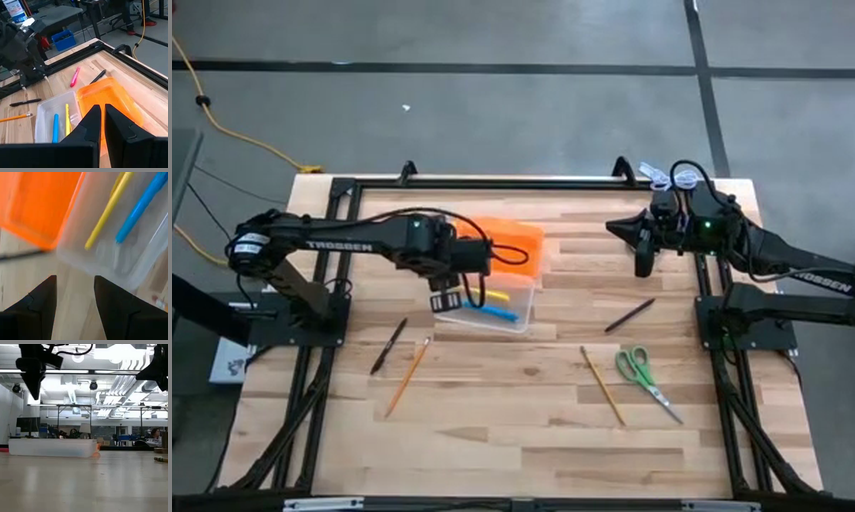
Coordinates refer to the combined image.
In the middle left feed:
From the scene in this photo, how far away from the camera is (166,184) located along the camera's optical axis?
0.729 ft

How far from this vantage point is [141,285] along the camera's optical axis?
0.257 m

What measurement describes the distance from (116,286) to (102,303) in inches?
0.50

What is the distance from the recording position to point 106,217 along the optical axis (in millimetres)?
238

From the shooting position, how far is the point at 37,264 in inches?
11.21

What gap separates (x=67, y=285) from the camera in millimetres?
282

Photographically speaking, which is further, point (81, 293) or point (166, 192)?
point (81, 293)

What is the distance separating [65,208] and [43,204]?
0.041 meters

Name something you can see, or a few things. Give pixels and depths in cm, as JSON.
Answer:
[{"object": "yellow pen", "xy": [109, 211], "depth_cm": 23.6}, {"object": "blue pen", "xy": [141, 204], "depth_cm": 22.1}]

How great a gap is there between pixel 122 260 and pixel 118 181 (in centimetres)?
12.0

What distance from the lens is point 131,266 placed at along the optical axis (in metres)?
0.253

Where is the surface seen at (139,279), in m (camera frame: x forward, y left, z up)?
(0.256, -0.088, -0.038)

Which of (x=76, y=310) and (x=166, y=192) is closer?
(x=166, y=192)

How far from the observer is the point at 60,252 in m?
0.271

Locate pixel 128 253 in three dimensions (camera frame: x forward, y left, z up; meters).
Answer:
(0.250, -0.068, 0.005)

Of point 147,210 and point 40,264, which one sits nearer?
point 147,210

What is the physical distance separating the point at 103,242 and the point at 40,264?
0.125 meters

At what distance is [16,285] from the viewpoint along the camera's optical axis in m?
0.304
